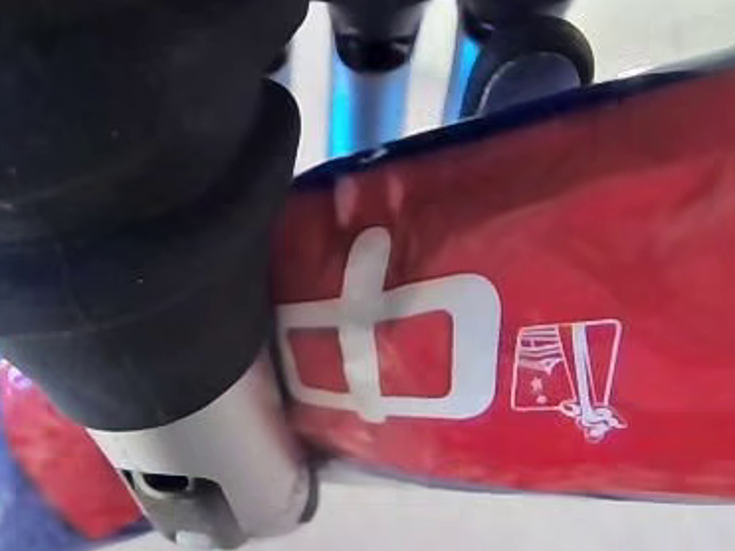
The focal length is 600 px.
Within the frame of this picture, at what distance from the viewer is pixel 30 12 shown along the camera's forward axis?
4.4cm

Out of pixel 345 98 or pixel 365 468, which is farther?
pixel 345 98

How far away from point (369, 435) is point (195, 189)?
0.048 m

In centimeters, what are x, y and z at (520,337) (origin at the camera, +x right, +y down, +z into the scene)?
(2.1, 0.9, 8.7)

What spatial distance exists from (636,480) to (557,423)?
1.4 cm

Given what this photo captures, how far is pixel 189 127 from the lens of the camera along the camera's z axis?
2.41 inches

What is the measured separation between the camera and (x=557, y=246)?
0.083m

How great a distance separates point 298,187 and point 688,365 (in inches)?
2.35

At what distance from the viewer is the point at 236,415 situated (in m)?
0.085

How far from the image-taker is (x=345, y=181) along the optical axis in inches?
3.47

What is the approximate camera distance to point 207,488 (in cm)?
8.7

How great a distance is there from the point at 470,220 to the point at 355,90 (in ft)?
0.178

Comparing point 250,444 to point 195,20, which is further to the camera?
point 250,444

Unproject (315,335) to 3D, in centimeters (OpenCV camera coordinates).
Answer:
(-0.8, 0.9, 9.2)

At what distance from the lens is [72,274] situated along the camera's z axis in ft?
0.207

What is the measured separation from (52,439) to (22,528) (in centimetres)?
2.6

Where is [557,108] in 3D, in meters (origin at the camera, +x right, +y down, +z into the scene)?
(0.025, -0.022, 0.080)

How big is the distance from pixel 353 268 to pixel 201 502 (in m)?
0.042

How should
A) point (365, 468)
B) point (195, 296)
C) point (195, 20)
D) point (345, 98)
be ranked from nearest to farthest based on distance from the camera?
point (195, 20) < point (195, 296) < point (365, 468) < point (345, 98)

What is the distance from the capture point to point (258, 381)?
0.088 metres

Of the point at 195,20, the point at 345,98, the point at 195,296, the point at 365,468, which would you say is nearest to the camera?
the point at 195,20

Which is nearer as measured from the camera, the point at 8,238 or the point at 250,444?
the point at 8,238

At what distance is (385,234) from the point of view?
0.087 meters
